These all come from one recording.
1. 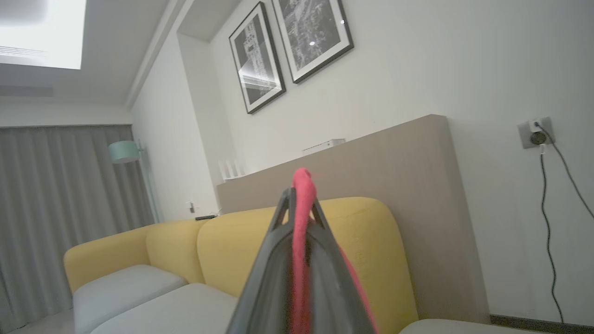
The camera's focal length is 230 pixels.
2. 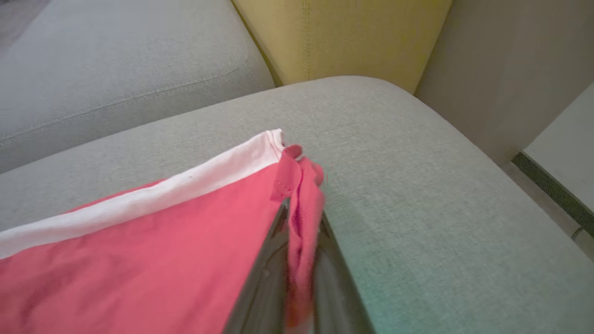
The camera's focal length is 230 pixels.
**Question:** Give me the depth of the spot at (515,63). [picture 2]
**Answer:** 0.4 metres

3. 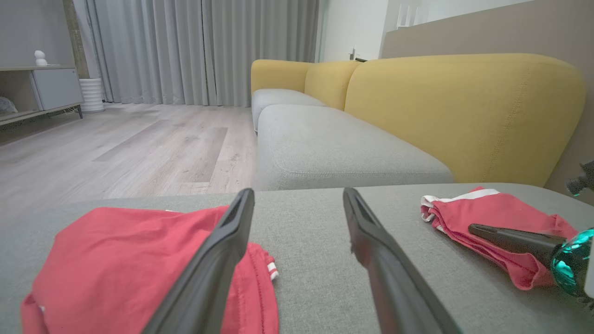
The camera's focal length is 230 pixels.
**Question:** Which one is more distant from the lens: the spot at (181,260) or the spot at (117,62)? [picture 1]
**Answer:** the spot at (117,62)

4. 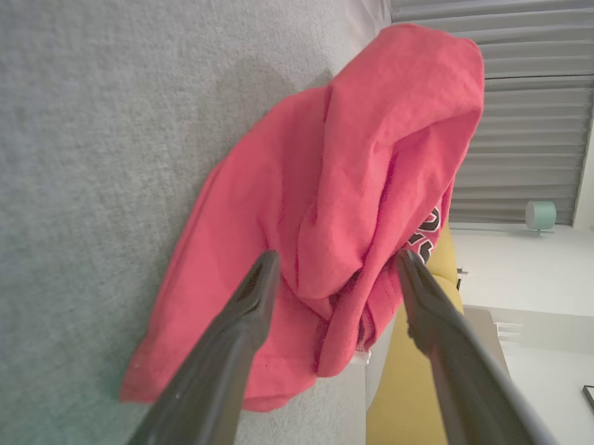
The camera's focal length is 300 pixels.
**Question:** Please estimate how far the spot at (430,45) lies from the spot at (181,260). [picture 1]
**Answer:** 1.8 metres

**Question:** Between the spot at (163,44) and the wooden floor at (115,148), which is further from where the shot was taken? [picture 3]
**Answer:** the spot at (163,44)

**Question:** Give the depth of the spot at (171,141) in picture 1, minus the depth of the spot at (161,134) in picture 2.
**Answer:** 1.9 metres

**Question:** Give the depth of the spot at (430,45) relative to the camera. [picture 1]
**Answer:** 0.9 metres

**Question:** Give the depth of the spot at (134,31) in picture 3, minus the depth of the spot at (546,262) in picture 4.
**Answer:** 0.6 metres

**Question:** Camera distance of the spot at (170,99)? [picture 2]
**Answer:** 0.4 metres

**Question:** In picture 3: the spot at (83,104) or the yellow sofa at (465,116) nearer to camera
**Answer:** the yellow sofa at (465,116)

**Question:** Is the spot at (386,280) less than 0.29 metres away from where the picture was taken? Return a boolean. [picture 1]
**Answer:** false

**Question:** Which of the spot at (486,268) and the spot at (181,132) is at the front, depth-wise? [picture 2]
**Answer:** the spot at (486,268)

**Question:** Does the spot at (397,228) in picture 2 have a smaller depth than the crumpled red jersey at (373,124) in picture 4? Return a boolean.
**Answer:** false

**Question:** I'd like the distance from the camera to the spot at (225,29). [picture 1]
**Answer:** 1.8 metres

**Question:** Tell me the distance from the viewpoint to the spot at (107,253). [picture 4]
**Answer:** 0.1 metres

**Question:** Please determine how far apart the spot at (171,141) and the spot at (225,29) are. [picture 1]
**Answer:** 1.1 metres

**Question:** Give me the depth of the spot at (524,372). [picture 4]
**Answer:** 1.5 metres

